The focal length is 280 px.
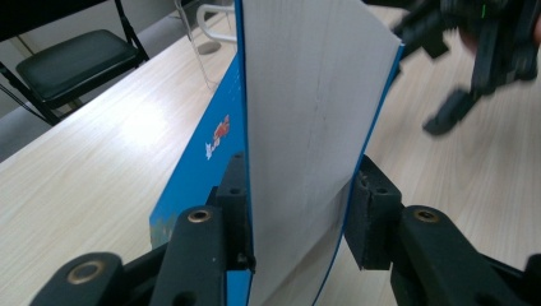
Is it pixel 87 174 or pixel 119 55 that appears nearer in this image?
pixel 87 174

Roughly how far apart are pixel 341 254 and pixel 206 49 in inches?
17.24

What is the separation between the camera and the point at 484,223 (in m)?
0.254

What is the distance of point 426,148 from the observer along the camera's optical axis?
0.315 meters

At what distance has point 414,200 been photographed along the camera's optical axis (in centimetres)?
27.5

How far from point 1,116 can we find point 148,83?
1706 millimetres

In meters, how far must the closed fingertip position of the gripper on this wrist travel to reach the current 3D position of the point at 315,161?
0.035

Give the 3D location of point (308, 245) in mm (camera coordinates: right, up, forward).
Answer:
(13, -32, 95)

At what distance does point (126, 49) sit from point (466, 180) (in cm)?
124.4

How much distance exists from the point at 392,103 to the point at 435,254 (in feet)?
1.141

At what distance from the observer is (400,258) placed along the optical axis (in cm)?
7.5

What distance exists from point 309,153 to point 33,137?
6.129ft

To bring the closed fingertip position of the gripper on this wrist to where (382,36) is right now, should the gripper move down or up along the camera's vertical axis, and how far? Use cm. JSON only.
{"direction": "up", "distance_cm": 3.8}

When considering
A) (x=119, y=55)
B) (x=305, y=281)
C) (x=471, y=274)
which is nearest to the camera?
(x=471, y=274)

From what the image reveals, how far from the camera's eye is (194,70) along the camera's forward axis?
0.480 m

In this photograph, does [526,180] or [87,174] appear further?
[87,174]

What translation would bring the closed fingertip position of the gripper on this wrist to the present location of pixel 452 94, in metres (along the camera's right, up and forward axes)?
(0.126, 0.051, 0.092)

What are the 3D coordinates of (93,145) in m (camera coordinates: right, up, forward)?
(-0.247, 0.010, 0.384)

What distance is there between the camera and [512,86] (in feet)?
1.196

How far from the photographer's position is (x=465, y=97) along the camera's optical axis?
203mm

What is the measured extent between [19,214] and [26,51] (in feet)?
4.322

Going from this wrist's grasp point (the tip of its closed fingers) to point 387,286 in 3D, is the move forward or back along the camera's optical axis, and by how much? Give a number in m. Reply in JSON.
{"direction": "forward", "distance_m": 0.116}

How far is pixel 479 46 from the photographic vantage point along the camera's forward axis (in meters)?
0.200

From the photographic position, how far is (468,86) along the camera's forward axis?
0.374 m

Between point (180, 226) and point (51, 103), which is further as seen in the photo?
point (51, 103)

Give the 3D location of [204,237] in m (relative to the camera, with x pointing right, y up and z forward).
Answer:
(-0.015, -0.019, 0.063)

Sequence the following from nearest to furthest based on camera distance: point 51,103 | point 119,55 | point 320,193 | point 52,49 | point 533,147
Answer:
point 320,193
point 533,147
point 51,103
point 119,55
point 52,49
